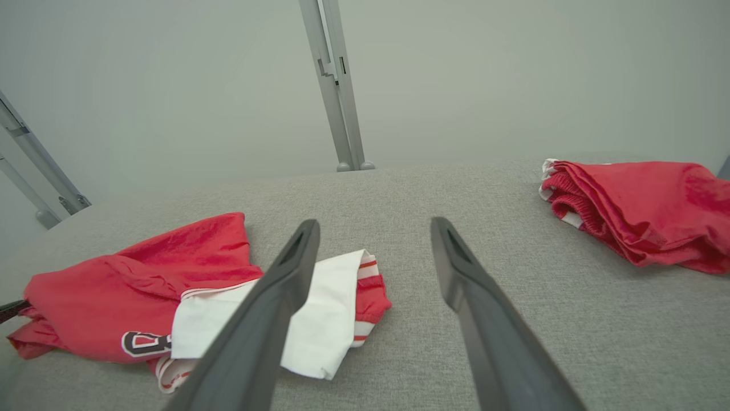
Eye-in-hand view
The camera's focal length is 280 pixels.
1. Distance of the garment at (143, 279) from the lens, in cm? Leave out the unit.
25.4
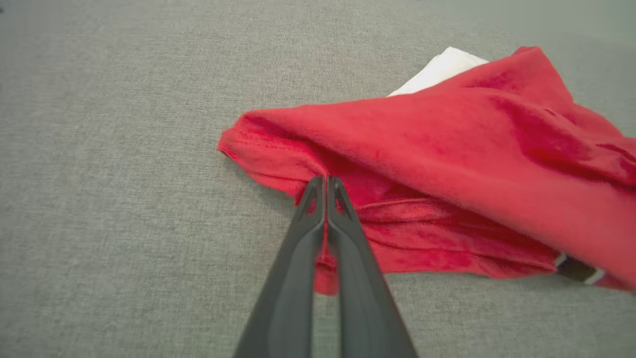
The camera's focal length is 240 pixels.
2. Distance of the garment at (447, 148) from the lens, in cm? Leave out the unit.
11.1
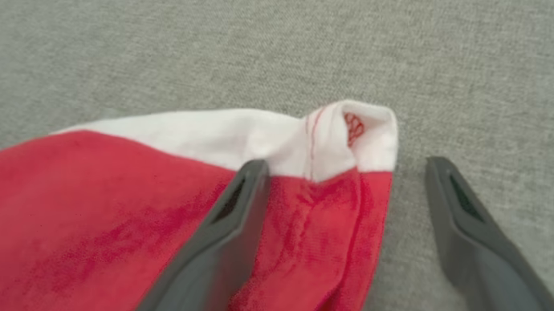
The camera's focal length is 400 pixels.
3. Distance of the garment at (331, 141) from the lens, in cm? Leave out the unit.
9.6
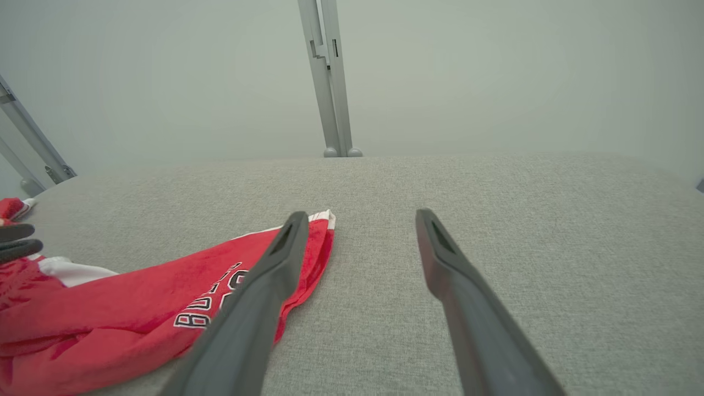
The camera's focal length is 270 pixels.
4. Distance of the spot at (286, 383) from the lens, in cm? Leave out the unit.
17.9
